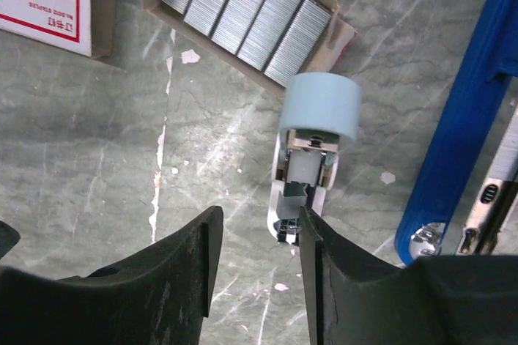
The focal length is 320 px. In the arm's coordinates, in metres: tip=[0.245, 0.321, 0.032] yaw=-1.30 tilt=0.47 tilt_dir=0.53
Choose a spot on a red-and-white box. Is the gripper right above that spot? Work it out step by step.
Red-and-white box: pixel (69, 23)
Going straight down, the gripper lands at: (268, 190)
Gap right in the picture ~ -0.080 m
Gap up in the picture ~ 0.081 m
Picture right, in the arm's axes = (cos(yaw), sin(yaw)) = (cos(-1.30), sin(-1.30)) = (0.267, -0.964)
Picture up, in the arm's axes = (-sin(yaw), cos(yaw)) = (0.964, 0.267)
Move = gap right * picture right + gap up * picture up = -0.080 * (0.267, -0.964) + 0.081 * (0.964, 0.267) = (0.057, 0.099) m
Target = tip + move = (0.245, 0.321) + (0.057, 0.099) = (0.302, 0.420) m
Length of the move = sqrt(0.057**2 + 0.099**2) = 0.114 m
Lined up (within 0.02 m)? 0.114 >= 0.02, so no
